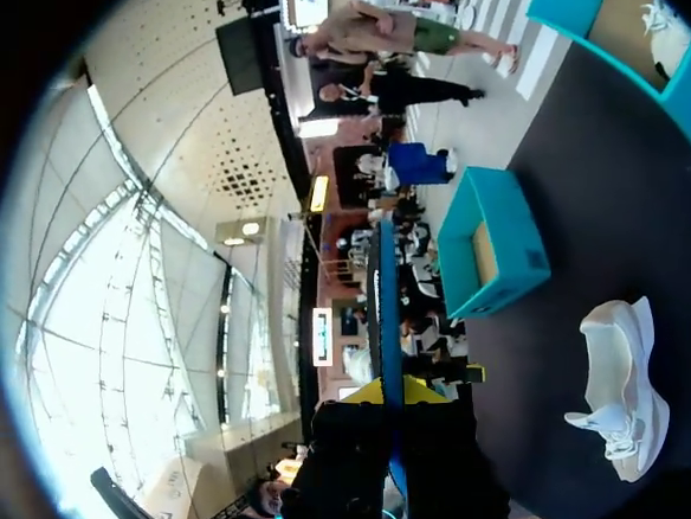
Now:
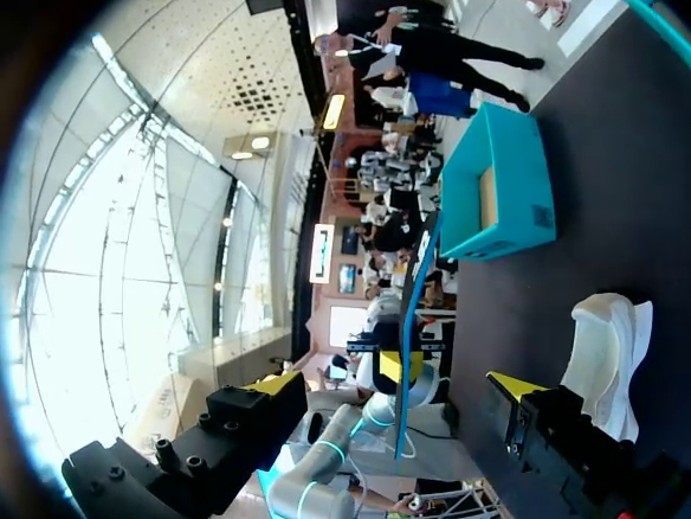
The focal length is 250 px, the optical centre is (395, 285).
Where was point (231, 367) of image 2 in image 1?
[242, 452]
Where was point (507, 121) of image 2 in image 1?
[488, 179]
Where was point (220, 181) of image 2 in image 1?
[215, 268]
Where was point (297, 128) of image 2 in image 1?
[285, 213]
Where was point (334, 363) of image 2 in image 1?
hidden
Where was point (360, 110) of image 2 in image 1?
[343, 191]
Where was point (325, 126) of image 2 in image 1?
[312, 208]
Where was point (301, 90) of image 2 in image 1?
[285, 174]
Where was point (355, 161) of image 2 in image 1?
[345, 242]
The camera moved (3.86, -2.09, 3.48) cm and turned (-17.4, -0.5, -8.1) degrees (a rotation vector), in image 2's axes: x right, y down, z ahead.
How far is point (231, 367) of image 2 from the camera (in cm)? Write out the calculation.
Match in image 1: (242, 452)
Lens distortion: too large to triangulate
Depth: about 481.1 cm
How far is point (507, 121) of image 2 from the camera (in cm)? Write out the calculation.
Match in image 1: (488, 179)
Lens distortion: too large to triangulate
Depth: about 40.3 cm
